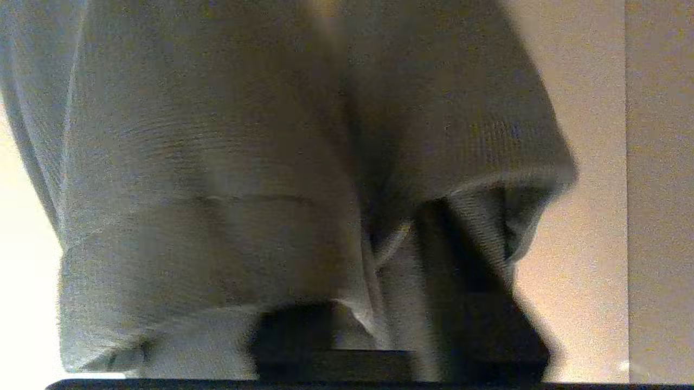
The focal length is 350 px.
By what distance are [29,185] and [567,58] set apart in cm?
27.7

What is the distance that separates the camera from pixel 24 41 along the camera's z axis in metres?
0.122

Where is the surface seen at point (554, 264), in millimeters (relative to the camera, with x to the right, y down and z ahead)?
(118, 39, 201)

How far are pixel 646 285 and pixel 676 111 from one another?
105 millimetres

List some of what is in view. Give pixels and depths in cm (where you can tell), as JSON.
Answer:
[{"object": "shoe shelf", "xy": [580, 98], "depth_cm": 21.3}, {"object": "slippers", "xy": [228, 179]}]

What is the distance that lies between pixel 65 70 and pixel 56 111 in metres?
0.015

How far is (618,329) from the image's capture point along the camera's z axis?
0.209 m

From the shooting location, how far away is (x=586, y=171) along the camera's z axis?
0.215 metres

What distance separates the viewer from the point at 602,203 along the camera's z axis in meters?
0.216

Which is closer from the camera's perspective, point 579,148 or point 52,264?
point 52,264

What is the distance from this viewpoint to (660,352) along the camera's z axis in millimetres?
198

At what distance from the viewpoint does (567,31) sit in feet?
0.672

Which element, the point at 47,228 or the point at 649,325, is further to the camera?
the point at 649,325

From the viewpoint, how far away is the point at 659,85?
0.214 meters

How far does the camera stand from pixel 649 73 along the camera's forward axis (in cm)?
21.6

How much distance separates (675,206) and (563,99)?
0.088 m

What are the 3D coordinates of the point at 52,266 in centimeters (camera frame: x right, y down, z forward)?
(-12.0, 2.8, 14.2)

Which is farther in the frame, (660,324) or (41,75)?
(660,324)
